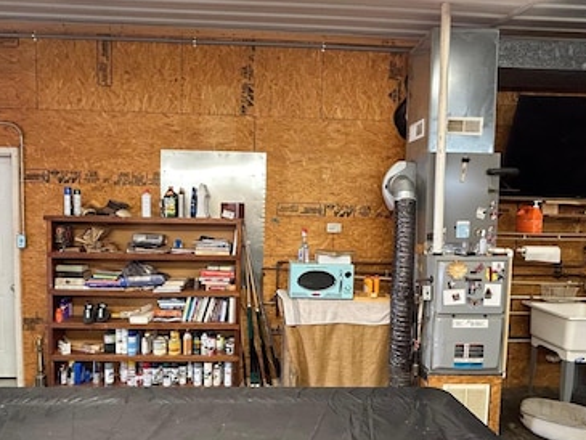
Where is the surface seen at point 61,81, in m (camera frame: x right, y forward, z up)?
(-1.94, 4.19, 1.15)

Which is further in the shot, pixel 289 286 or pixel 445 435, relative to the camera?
pixel 289 286

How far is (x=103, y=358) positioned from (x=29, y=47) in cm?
264

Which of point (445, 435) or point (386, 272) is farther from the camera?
point (386, 272)

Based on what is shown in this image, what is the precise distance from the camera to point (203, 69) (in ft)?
14.1

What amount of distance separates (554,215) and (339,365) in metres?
2.40

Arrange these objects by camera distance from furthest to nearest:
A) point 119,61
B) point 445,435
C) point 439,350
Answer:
point 119,61
point 439,350
point 445,435

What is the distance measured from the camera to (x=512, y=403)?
433cm

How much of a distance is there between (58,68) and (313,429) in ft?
12.3

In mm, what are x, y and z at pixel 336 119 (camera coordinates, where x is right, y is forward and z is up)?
(371, 4419, 862)

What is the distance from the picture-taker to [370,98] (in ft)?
14.6

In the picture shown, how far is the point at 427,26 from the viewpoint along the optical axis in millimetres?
4074

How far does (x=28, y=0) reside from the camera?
364cm

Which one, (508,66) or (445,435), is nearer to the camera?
(445,435)

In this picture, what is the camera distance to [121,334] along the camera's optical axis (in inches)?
153

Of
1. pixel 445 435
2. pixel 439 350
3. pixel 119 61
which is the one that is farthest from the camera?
pixel 119 61

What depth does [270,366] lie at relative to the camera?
13.6 feet

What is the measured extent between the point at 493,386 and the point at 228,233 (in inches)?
92.3

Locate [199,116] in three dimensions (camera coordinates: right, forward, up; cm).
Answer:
(-80, 431, 88)

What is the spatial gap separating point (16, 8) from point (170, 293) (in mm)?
2452

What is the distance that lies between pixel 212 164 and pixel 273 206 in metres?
0.64

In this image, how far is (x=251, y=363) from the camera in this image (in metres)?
4.25

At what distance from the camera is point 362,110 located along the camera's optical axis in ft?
14.5
